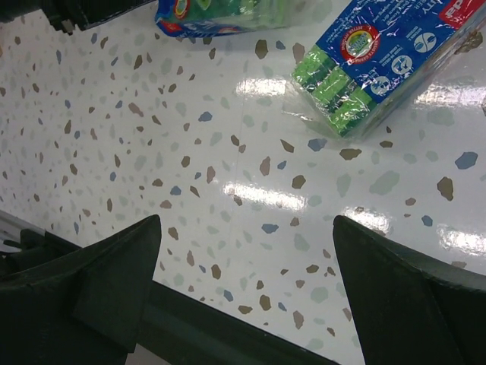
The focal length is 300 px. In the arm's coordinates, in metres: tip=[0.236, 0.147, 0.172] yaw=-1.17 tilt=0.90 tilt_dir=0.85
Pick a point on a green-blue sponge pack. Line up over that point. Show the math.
Green-blue sponge pack: at (382, 47)
Spot straight below the gripper: (328, 192)
Offset right in the image ≈ 0.051 m
Offset up in the image ≈ 0.102 m
Image right, in the arm's axes = (cos(yaw), sin(yaw)) = (cos(-1.17), sin(-1.17)) = (0.390, -0.921)
Image up, in the arm's axes = (-sin(yaw), cos(yaw)) = (0.921, 0.390)
Move = offset right × image right + offset up × image up = 0.051 × (0.390, -0.921) + 0.102 × (0.921, 0.390) = (0.114, -0.007) m
Goal = tip + move = (0.236, 0.147) + (0.114, -0.007) = (0.350, 0.140) m
Length of the move = √(0.114² + (-0.007)²) = 0.114 m
Lined up before moving (within 0.02 m)? 0.114 ≥ 0.02, so no
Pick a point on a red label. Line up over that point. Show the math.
Red label: at (458, 15)
Spot straight below the gripper: (328, 192)
Offset right in the image ≈ 0.090 m
Offset up in the image ≈ 0.113 m
Image right, in the arm's axes = (cos(yaw), sin(yaw)) = (cos(-1.17), sin(-1.17)) = (0.390, -0.921)
Image up, in the arm's axes = (-sin(yaw), cos(yaw)) = (0.921, 0.390)
Move = offset right × image right + offset up × image up = 0.090 × (0.390, -0.921) + 0.113 × (0.921, 0.390) = (0.139, -0.039) m
Goal = tip + move = (0.236, 0.147) + (0.139, -0.039) = (0.375, 0.108) m
Length of the move = √(0.139² + (-0.039)²) = 0.144 m
Lined up before moving (within 0.02 m)? 0.144 ≥ 0.02, so no
